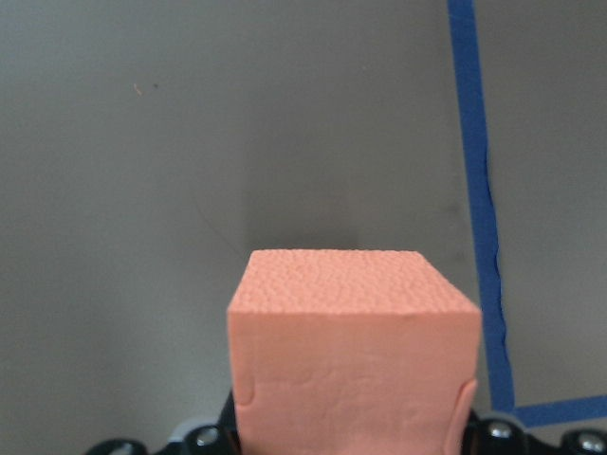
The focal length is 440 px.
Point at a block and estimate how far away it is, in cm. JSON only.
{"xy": [355, 343], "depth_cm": 10.9}
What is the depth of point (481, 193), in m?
0.176
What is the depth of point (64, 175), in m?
0.181
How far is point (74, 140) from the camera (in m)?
0.180
